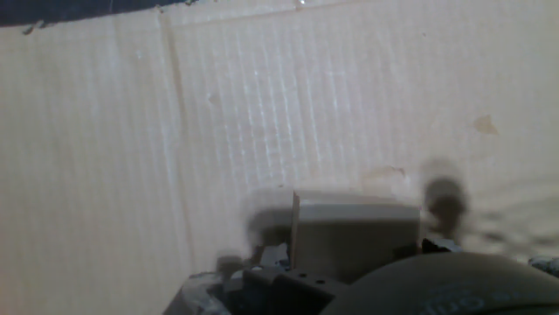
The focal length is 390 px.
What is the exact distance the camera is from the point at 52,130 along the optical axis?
245 millimetres

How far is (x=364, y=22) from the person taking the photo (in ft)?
0.83

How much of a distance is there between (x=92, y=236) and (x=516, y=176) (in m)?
0.27

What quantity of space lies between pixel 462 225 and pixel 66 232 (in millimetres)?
251

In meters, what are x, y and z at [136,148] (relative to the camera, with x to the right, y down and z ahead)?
(-0.093, -0.007, 0.248)

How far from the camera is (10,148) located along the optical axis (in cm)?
24.3

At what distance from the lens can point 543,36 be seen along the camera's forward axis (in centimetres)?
25.7

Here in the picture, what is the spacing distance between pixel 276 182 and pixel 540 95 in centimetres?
18.0

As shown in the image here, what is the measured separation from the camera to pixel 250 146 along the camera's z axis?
0.826ft

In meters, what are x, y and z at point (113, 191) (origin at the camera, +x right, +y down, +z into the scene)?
(-0.107, 0.019, 0.248)

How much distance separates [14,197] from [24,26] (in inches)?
4.14

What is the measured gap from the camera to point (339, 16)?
9.94 inches

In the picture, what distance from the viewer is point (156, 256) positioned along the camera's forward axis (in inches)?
9.86

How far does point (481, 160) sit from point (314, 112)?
0.372 ft

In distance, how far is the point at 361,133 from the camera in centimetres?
25.5

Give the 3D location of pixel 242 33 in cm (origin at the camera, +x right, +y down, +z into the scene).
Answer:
(-2.7, -8.0, 25.0)

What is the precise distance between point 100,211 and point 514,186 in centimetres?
26.5

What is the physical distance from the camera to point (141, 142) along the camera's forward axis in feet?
0.81
